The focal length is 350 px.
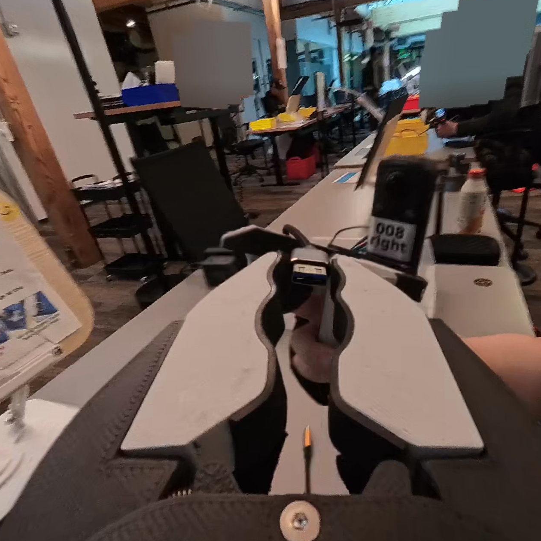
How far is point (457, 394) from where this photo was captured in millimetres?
68

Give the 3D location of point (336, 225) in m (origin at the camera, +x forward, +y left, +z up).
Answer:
(1.151, -0.235, 0.150)

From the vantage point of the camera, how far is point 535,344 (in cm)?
36.9

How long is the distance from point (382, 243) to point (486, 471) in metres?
0.236

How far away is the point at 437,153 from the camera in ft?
6.173

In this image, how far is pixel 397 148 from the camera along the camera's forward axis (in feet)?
6.326

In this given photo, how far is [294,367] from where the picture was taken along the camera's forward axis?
0.248 metres

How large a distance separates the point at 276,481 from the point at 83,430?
37.7 centimetres

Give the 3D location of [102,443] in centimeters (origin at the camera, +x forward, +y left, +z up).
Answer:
(6.8, 3.0, -3.2)

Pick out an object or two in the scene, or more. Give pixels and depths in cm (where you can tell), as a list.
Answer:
- grey table (475, 298): 61.8 cm
- silver USB plug (308, 272): 13.5 cm
- thin orange-tipped cable (306, 439)
- bottle (472, 200): 87.5 cm

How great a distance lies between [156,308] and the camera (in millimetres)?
798

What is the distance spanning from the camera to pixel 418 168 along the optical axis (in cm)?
24.3

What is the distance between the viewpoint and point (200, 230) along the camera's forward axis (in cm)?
117.6
